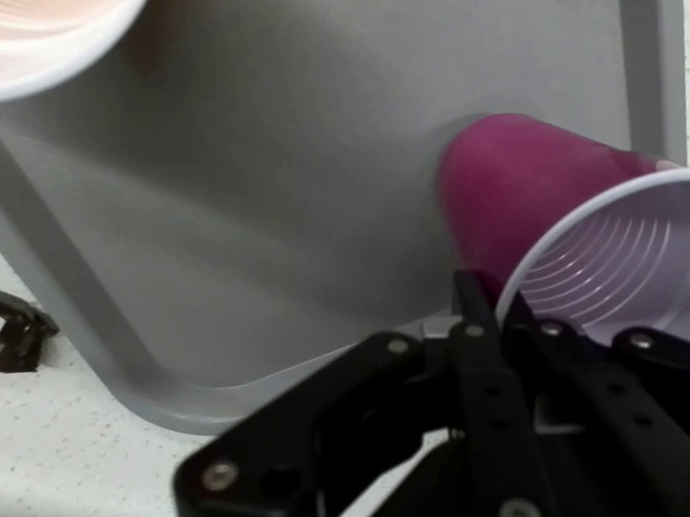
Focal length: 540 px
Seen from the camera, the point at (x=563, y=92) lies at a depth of 10 in.
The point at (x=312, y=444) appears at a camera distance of 4 in.
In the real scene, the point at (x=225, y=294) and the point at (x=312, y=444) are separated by 8 in, point to point.
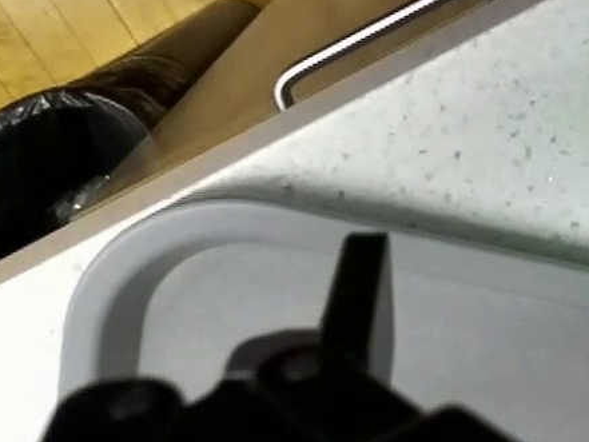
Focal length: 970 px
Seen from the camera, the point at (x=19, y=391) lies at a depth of 14 in.
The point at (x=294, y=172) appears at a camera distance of 12 in.
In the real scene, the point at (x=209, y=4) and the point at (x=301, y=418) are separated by 44 in, point to point.
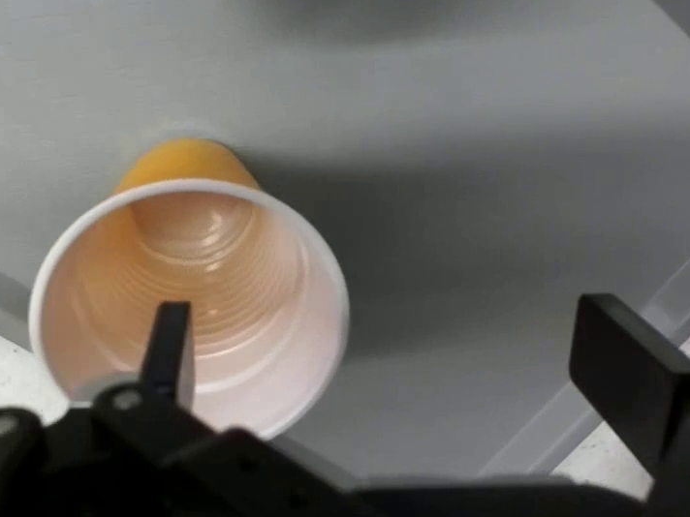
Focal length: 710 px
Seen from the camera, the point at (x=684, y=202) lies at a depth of 15 in.
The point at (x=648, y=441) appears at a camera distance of 6 in.
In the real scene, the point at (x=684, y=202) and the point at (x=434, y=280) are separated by 5 in, point to point.
